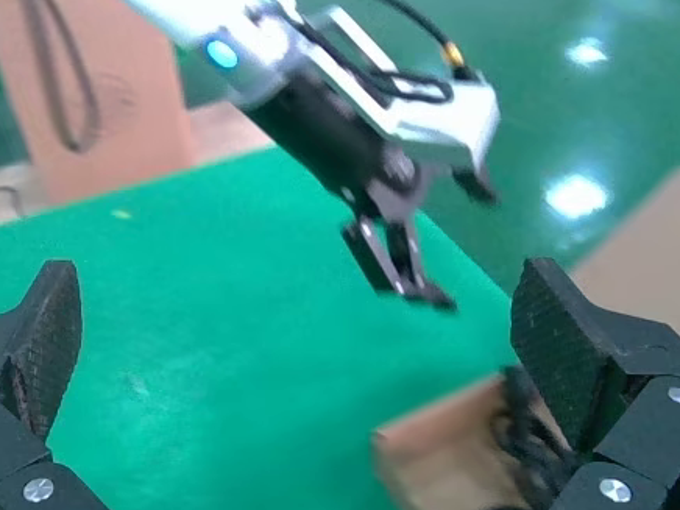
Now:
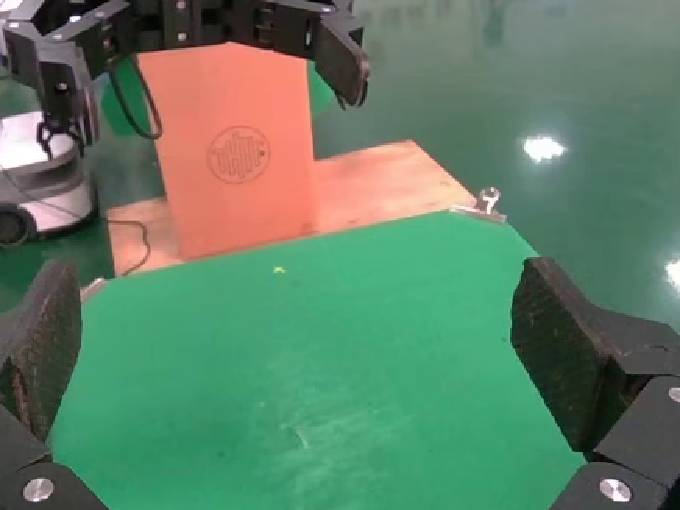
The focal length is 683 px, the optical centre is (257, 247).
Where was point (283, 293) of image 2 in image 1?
[124, 239]
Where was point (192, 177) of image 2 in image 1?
[56, 133]
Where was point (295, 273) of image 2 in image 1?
[139, 217]
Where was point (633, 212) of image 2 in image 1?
[506, 139]
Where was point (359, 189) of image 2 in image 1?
[237, 135]
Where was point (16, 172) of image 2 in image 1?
out of view
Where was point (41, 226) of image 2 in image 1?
out of view
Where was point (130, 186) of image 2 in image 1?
out of view
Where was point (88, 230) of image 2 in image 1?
out of view
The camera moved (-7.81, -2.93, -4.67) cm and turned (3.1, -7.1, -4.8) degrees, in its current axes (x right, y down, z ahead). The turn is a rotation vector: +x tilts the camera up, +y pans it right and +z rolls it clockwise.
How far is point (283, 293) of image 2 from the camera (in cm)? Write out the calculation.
Same point in image 1: (124, 239)
Lens distortion: small
With the camera's turn undone = (124, 239) rotated by (-3.1, 7.1, 4.8) degrees = (210, 268)
Parallax in x = 210 - 283 = -73 px
Pixels from centre = 210 - 257 = -47 px
Depth = (focal length * move right - pixels from centre * move ahead) / parallax = (683 * (-7.81) - (-47) * (-4.67)) / (-73) = (-5334.23 - 219.49) / (-73) = -5553.72 / (-73) = 76.1 cm
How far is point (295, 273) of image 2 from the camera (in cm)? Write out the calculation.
Same point in image 1: (139, 217)
Lens distortion: small
With the camera's turn undone = (139, 217) rotated by (-3.1, 7.1, 4.8) degrees = (226, 248)
Parallax in x = 226 - 295 = -69 px
Pixels from centre = 226 - 257 = -31 px
Depth = (focal length * move right - pixels from centre * move ahead) / parallax = (683 * (-7.81) - (-31) * (-4.67)) / (-69) = (-5334.23 - 144.77) / (-69) = -5479 / (-69) = 79.4 cm
